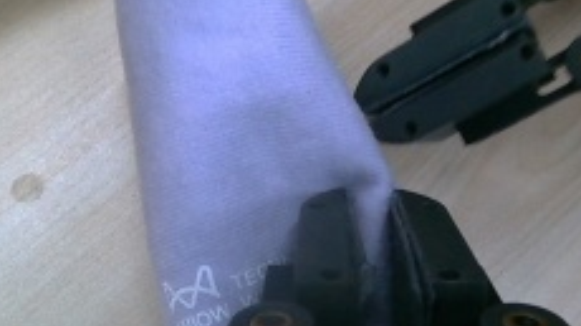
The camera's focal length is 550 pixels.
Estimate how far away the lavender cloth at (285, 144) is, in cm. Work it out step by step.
Real size ≈ 3.7 cm
Edges: (141, 171), (367, 129)
Apparent size = sqrt((367 - 141)^2 + (171 - 129)^2) = 230 px
Distance from the camera = focal length * real size / apparent size = 550 * 3.7 / 230 = 8.8 cm
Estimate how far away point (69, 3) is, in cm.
12.6
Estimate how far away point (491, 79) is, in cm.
10.6
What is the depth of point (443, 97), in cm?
11.0
